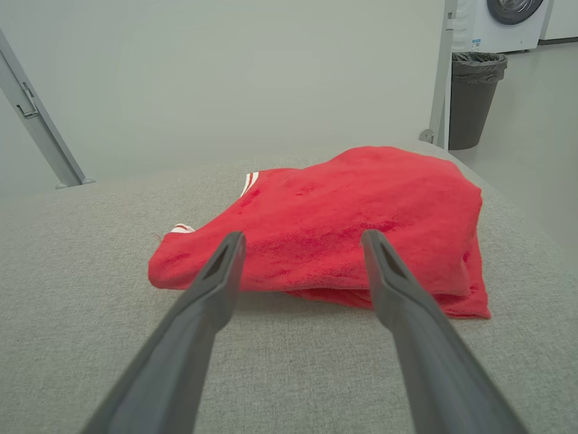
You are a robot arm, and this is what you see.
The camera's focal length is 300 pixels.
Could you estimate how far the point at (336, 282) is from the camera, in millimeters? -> 181 millimeters
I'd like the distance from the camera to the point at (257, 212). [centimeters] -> 21.2 centimeters
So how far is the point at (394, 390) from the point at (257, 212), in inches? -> 5.4 inches
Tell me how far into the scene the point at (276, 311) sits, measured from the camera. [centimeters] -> 21.1 centimeters
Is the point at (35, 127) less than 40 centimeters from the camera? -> no
